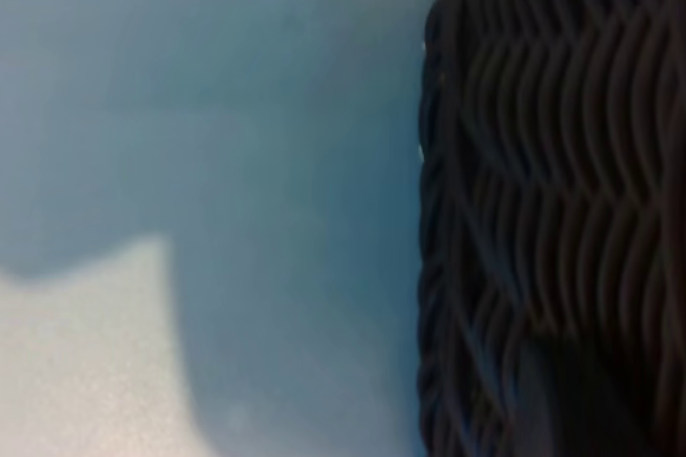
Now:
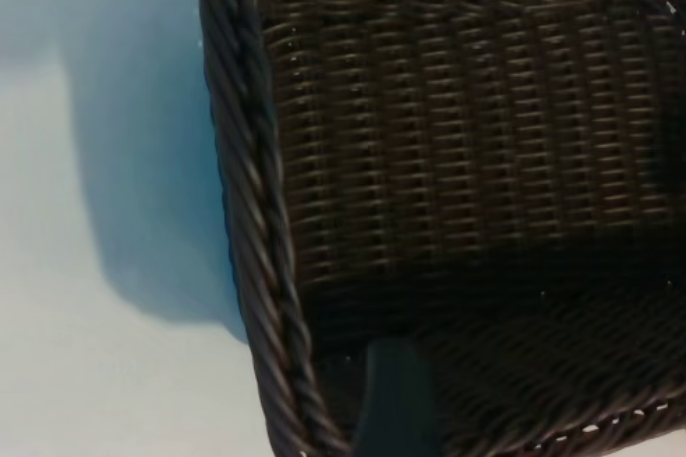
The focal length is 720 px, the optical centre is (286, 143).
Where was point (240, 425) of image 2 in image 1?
out of view
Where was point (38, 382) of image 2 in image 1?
out of view
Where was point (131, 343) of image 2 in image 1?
out of view
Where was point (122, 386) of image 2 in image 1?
out of view
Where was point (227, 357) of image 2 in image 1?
out of view
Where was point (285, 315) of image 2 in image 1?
moved
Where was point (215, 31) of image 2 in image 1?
moved
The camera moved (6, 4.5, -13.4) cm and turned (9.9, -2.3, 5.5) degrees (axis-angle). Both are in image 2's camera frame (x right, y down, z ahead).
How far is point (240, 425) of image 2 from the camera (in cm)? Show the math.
Match in image 1: out of view, so can't triangulate
Estimated depth ≈ 21.9 cm
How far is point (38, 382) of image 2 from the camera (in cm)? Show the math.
Match in image 1: out of view, so can't triangulate
Estimated depth ≈ 19.6 cm
